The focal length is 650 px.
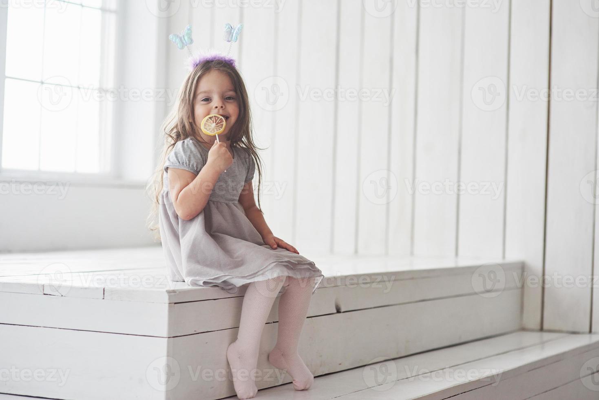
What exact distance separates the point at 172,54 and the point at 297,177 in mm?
912

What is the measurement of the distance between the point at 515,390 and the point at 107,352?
111 cm

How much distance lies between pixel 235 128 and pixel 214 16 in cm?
160

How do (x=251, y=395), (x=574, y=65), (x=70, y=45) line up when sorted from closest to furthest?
(x=251, y=395) < (x=574, y=65) < (x=70, y=45)

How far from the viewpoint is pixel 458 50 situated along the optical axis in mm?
2527

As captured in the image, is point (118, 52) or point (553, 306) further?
point (118, 52)

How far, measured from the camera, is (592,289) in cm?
229

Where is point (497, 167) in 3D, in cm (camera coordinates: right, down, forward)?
(75, -12, 244)

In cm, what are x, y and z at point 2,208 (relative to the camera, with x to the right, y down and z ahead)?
(-112, 3, 245)

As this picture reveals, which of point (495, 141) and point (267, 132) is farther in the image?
point (267, 132)

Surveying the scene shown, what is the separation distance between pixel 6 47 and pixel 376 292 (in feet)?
5.90

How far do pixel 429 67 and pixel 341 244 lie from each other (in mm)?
806

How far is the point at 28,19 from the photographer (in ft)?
8.71

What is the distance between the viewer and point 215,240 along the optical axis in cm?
149

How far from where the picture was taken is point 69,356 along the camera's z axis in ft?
4.56

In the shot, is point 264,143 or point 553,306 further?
point 264,143

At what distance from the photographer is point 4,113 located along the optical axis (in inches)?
102

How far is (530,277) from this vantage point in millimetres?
2391

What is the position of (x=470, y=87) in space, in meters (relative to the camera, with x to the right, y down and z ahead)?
(0.66, -0.43, 2.50)

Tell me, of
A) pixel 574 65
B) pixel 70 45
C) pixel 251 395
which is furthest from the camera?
pixel 70 45

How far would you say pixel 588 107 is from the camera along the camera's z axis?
2.30 meters

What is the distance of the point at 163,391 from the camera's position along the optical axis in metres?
1.29

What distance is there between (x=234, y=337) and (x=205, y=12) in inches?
80.7
